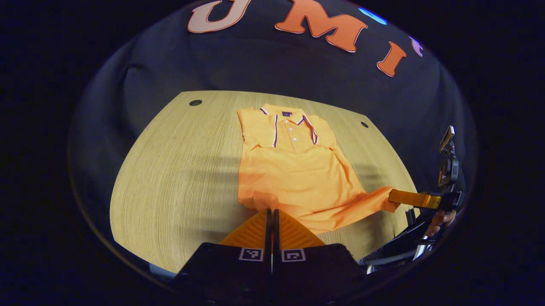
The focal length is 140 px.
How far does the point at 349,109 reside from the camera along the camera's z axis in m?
0.69

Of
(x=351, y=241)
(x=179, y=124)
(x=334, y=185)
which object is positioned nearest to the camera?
(x=351, y=241)

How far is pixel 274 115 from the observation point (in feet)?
1.55

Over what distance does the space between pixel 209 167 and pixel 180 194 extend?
99mm

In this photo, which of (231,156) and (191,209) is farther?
(231,156)

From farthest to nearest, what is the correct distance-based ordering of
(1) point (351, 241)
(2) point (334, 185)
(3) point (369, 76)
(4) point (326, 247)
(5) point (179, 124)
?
(3) point (369, 76) > (5) point (179, 124) > (2) point (334, 185) > (1) point (351, 241) > (4) point (326, 247)

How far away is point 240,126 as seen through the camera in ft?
1.34

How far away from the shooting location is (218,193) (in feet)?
0.82

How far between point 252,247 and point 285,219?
0.182 ft

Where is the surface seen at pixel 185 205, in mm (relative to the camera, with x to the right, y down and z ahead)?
(-174, 113, 215)

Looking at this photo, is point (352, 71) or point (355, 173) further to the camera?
point (352, 71)

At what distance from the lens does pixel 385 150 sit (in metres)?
0.46

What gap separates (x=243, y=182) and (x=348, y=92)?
718mm

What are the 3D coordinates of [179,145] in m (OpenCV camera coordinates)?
(-0.259, -0.032, 0.313)

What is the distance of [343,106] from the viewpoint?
2.210 ft

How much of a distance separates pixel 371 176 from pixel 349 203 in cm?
16.4

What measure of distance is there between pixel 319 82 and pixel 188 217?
29.61 inches

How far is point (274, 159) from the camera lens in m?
0.33

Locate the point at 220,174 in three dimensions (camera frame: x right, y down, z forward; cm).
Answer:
(-11.4, 4.7, 28.1)

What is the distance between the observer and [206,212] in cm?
21.8

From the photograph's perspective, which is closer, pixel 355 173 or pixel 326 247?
pixel 326 247

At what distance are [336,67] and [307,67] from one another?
0.472 feet

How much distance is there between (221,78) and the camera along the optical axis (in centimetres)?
50.7
